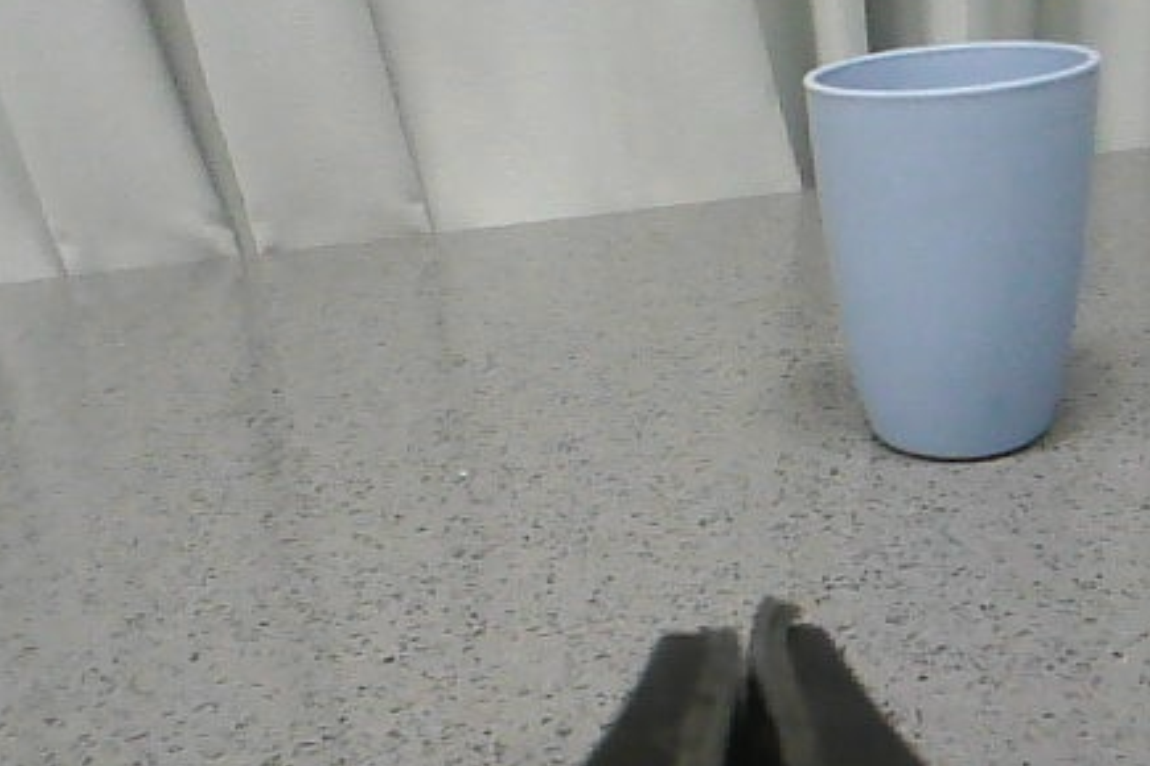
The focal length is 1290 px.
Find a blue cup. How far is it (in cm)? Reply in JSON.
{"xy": [953, 252], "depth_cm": 33.0}
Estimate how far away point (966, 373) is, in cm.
35.0
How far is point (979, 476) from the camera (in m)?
0.357
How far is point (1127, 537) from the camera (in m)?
0.317
